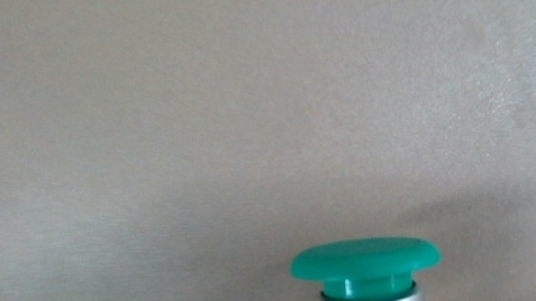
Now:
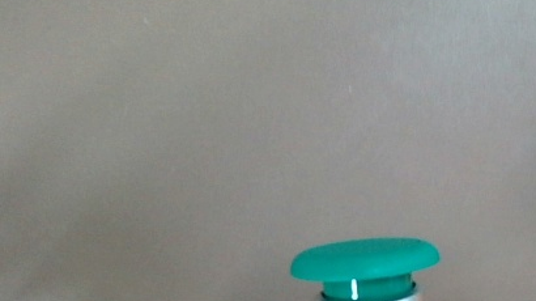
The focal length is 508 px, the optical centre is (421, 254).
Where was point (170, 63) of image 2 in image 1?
out of view
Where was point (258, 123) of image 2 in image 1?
out of view
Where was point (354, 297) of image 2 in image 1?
moved
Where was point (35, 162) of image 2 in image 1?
out of view
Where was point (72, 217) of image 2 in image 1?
out of view
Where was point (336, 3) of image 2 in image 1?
out of view
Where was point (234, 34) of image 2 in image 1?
out of view
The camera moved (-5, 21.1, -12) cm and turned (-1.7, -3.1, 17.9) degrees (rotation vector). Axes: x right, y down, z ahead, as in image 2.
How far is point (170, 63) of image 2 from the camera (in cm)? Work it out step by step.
Same point in image 1: out of view, so can't triangulate
Estimated depth ≈ 31.2 cm
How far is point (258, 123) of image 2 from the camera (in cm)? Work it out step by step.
Same point in image 1: out of view, so can't triangulate
Estimated depth ≈ 32.0 cm
